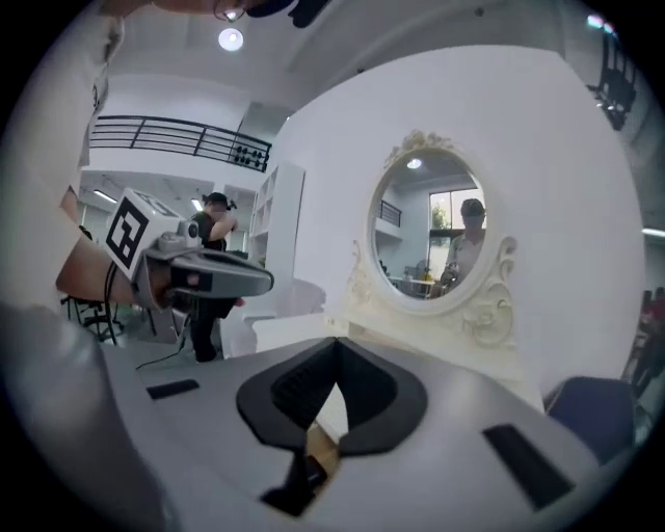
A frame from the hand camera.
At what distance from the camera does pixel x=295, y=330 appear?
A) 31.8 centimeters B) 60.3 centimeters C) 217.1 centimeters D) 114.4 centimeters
B) 60.3 centimeters
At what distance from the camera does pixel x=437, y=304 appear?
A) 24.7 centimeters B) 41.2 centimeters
B) 41.2 centimeters
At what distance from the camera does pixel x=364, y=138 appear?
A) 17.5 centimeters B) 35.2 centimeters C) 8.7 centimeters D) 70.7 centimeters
D) 70.7 centimeters
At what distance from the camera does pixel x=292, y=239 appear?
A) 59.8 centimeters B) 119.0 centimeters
B) 119.0 centimeters
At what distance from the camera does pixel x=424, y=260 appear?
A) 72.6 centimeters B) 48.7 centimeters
B) 48.7 centimeters
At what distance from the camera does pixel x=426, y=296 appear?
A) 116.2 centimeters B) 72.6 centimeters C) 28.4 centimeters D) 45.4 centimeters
D) 45.4 centimeters
